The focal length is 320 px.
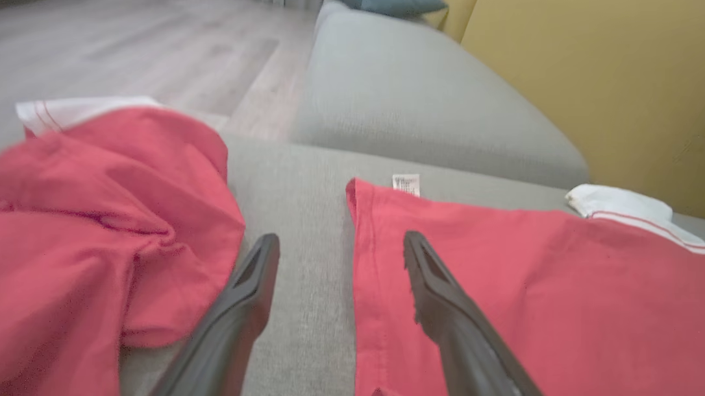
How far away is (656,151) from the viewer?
54.9 cm

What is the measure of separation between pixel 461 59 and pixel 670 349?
957mm

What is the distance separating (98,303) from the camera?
13.1cm

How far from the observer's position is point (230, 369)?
0.202 feet

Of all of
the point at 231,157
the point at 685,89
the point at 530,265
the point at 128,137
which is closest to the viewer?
the point at 128,137

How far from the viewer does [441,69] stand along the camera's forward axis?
0.801 m

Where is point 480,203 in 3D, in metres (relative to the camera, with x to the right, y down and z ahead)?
(0.129, 0.006, 0.324)

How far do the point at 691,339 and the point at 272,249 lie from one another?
1.000 ft

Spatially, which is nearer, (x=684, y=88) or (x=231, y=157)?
(x=231, y=157)

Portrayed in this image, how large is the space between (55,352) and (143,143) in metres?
0.131

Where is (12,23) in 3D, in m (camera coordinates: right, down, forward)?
(-1.723, -0.897, 1.477)

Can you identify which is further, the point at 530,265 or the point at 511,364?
the point at 530,265

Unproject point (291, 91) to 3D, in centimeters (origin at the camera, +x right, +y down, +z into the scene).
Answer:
(-28.4, -49.8, 149.3)

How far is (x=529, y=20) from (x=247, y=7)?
102.39 inches

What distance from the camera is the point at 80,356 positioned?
0.120m

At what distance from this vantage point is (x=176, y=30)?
6.123ft

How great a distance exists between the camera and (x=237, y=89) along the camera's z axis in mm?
1376

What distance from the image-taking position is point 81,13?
1.787m

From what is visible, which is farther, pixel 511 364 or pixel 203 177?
pixel 203 177

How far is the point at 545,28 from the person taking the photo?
88.7cm

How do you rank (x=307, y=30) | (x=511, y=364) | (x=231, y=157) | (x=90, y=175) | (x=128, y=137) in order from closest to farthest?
(x=511, y=364) → (x=90, y=175) → (x=128, y=137) → (x=231, y=157) → (x=307, y=30)

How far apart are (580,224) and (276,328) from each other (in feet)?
0.899

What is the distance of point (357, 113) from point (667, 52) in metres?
0.549
